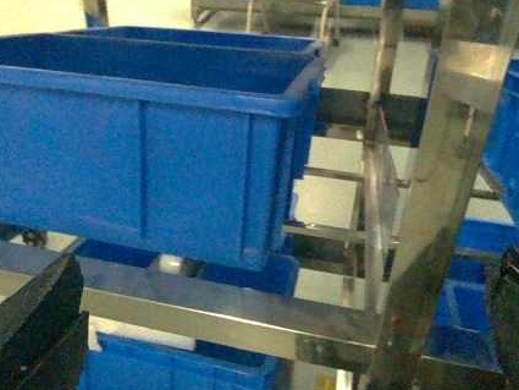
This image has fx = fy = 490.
the large deep-blue plastic crate seen at (153,146) left-right relation to gripper	Left.
the large deep-blue plastic crate seen at (153,146) ahead of fingertips along the approach axis	32.4 cm.
